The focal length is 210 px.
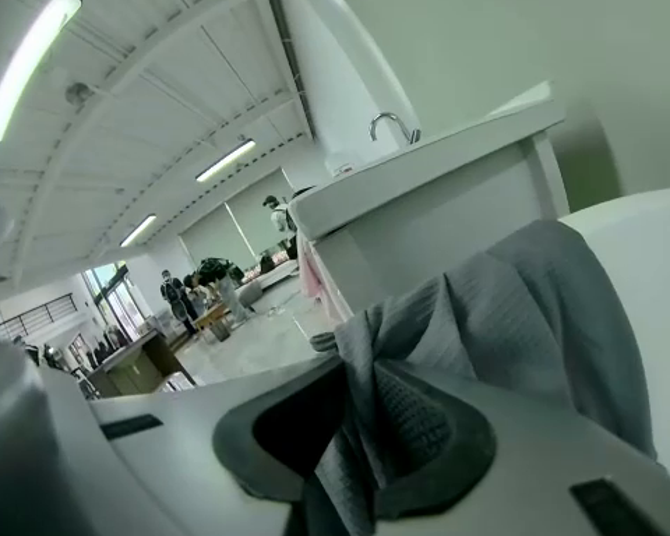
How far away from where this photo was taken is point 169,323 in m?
4.964

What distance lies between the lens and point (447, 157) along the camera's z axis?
204 millimetres

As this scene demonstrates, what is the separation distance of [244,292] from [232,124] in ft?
10.977

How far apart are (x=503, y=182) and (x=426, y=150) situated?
182mm

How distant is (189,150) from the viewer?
2.867 metres

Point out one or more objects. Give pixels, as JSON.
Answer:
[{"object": "grey cloth", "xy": [529, 310]}]

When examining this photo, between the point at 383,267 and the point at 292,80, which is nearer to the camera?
the point at 383,267

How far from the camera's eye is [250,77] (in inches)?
80.62

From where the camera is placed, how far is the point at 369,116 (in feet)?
3.328

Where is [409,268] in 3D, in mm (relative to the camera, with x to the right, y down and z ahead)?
(102, 1, 278)

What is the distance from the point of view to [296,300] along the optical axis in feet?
10.175

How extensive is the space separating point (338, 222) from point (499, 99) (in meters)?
0.658

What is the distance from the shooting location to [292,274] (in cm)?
529.2

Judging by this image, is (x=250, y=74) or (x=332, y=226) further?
(x=250, y=74)

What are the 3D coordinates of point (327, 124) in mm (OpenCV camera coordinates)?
(-132, -1813, 2362)

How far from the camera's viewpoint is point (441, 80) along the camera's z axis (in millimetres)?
547

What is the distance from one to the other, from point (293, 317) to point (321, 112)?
2538 mm

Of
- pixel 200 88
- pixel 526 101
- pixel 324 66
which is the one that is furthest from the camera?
pixel 200 88
